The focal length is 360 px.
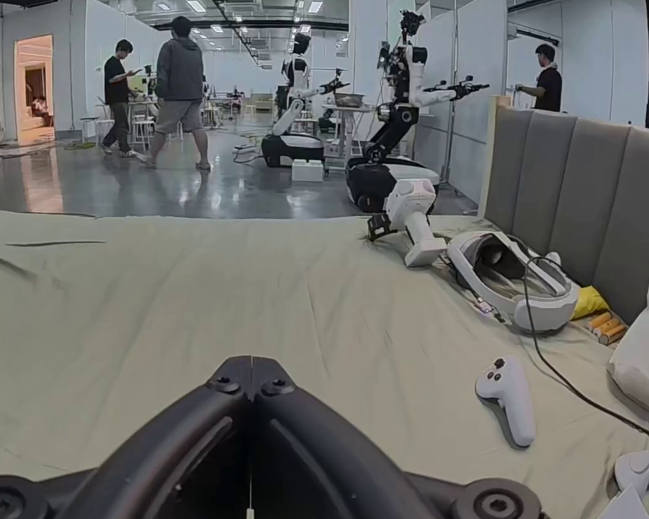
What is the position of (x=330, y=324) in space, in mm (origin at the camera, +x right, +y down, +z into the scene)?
(11, 101, 559)

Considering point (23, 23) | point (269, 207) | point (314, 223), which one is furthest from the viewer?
point (23, 23)

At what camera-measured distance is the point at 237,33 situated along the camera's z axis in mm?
5812

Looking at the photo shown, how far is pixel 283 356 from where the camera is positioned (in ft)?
1.57

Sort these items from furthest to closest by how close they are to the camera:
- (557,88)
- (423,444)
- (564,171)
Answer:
(557,88) > (564,171) > (423,444)

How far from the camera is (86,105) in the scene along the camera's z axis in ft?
16.93

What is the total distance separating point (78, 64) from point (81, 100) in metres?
0.70

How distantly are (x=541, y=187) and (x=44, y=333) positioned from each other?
1.07 metres

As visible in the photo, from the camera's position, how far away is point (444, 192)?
3.31 m

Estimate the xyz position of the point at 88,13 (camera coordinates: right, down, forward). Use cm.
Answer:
(-420.7, -444.8, 444.7)

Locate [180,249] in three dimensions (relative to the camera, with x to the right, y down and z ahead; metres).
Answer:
(-0.316, -0.017, 0.747)

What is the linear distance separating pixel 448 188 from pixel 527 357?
10.294 ft

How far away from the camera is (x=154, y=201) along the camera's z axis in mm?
2640

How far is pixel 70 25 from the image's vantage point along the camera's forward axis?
4.45 meters

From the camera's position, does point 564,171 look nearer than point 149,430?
No

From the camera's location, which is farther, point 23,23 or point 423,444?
point 23,23

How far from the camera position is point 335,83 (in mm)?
3689

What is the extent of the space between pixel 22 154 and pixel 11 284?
5.57 metres

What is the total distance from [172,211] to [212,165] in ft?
5.19

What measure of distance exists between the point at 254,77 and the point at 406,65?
474.3cm

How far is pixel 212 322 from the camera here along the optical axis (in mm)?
525

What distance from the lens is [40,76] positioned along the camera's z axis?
482.7 cm

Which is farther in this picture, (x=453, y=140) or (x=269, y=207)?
(x=453, y=140)
